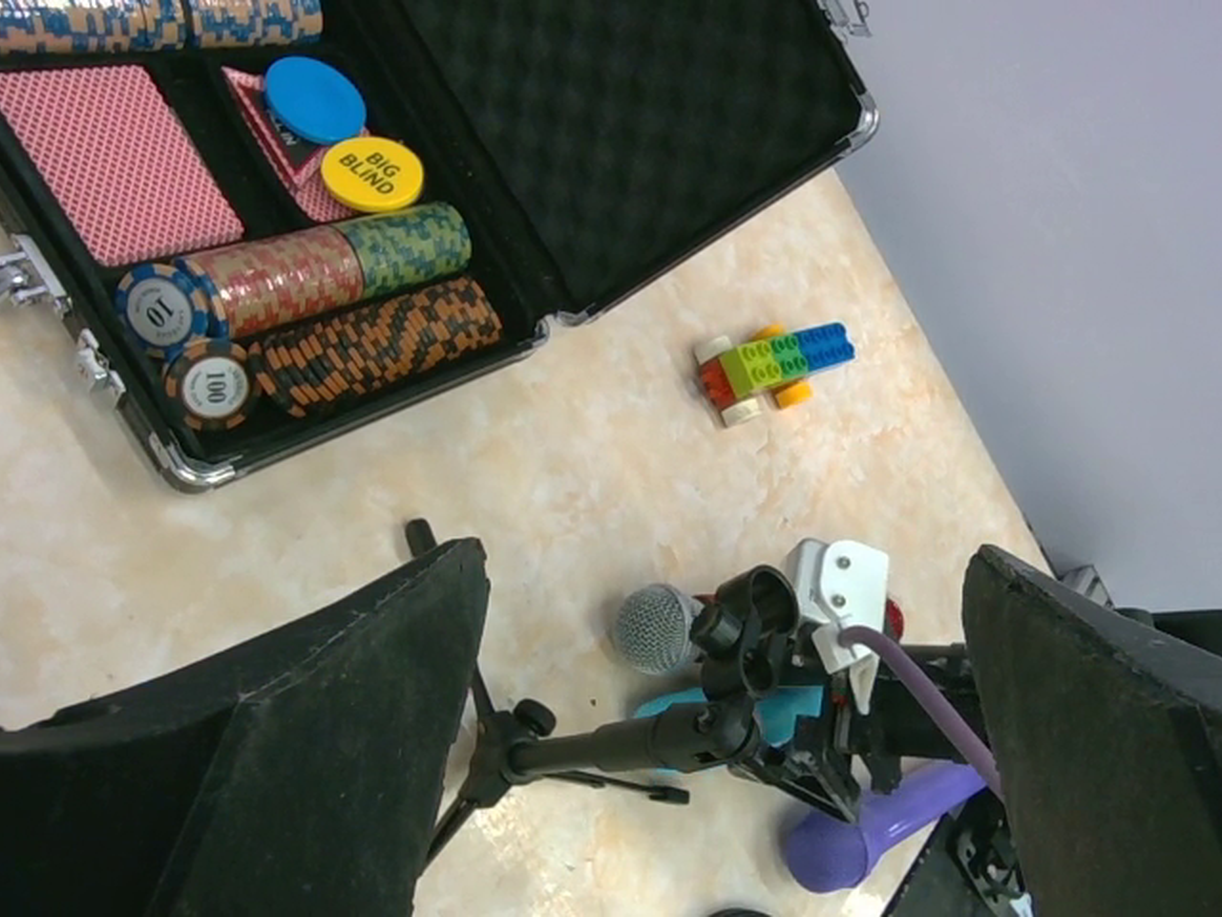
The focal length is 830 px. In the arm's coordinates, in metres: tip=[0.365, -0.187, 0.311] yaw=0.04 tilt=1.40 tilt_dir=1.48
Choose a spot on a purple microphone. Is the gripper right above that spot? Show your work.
Purple microphone: pixel (835, 849)
Spot straight below the gripper: (300, 752)
Offset right in the image ≈ 0.295 m
Offset up in the image ≈ -0.029 m
Image right, in the arm's axes = (cos(yaw), sin(yaw)) = (cos(0.04), sin(0.04)) = (0.999, 0.040)
Image up, in the arm's axes = (-sin(yaw), cos(yaw)) = (-0.040, 0.999)
Move = offset right × image right + offset up × image up = 0.295 × (0.999, 0.040) + (-0.029) × (-0.040, 0.999) = (0.296, -0.017) m
Target = tip + move = (0.365, -0.187) + (0.296, -0.017) = (0.661, -0.204) m
Length of the move = √(0.296² + (-0.017)²) = 0.296 m
Lined up (within 0.02 m)? 0.296 ≥ 0.02, so no
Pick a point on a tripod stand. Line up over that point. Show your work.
Tripod stand: pixel (699, 736)
Spot straight below the gripper: (300, 752)
Offset right in the image ≈ 0.082 m
Offset up in the image ≈ -0.006 m
Image right, in the arm's axes = (cos(yaw), sin(yaw)) = (cos(0.04), sin(0.04)) = (0.999, 0.040)
Image up, in the arm's axes = (-sin(yaw), cos(yaw)) = (-0.040, 0.999)
Move = offset right × image right + offset up × image up = 0.082 × (0.999, 0.040) + (-0.006) × (-0.040, 0.999) = (0.082, -0.003) m
Target = tip + move = (0.365, -0.187) + (0.082, -0.003) = (0.447, -0.190) m
Length of the move = √(0.082² + (-0.003)²) = 0.082 m
Already lined up (within 0.02 m)? 0.082 ≥ 0.02, so no
